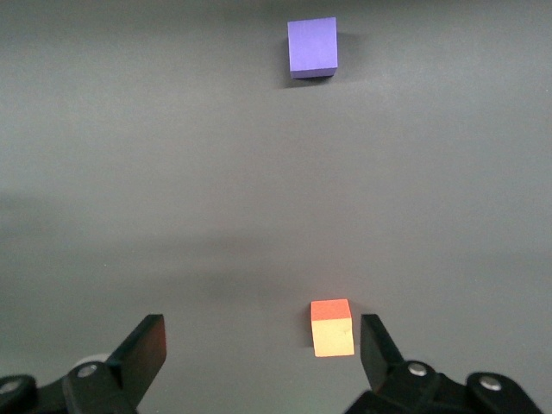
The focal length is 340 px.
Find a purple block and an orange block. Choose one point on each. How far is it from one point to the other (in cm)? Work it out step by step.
Purple block: pixel (313, 46), depth ~ 42.8 cm
Orange block: pixel (333, 327), depth ~ 50.1 cm
Offset in the image plane ~ 39.0 cm
Depth offset = 50.1 - 42.8 = 7.3 cm
Total distance = sqrt(offset in the image plane**2 + depth offset**2) = sqrt(39.0**2 + 7.3**2) = 39.7 cm
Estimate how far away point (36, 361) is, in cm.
63.6
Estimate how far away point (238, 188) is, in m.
0.530
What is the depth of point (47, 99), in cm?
52.7
